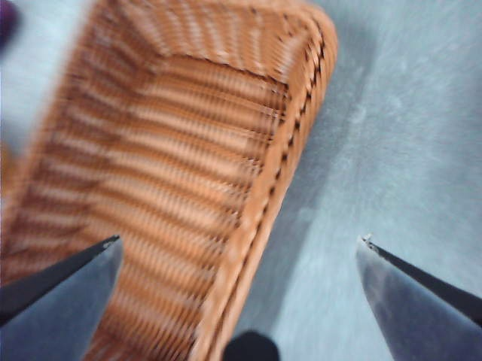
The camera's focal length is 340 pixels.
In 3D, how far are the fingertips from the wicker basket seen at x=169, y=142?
Around 172 mm.
